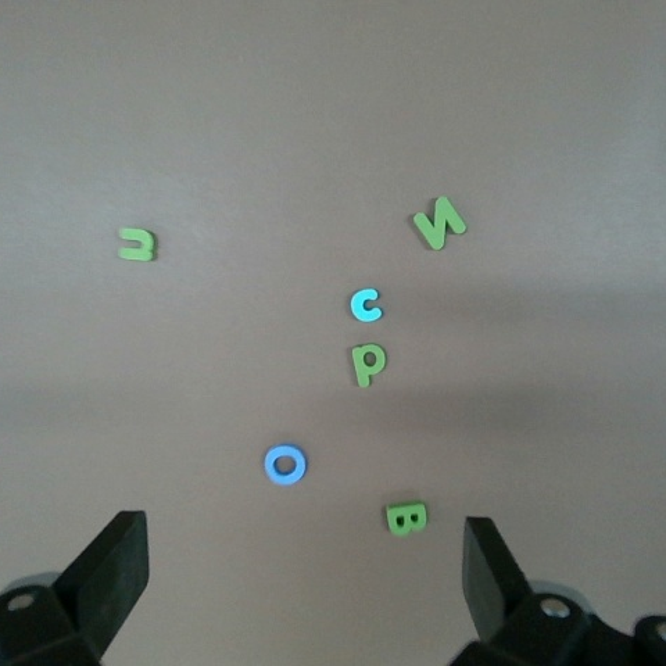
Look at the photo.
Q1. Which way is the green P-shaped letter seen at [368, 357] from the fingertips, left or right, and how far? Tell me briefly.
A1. Should be 1.3 inches to the right.

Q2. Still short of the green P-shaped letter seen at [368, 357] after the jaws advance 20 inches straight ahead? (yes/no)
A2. no

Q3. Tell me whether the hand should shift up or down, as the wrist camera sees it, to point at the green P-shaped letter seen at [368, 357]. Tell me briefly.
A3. Up, in the camera frame.

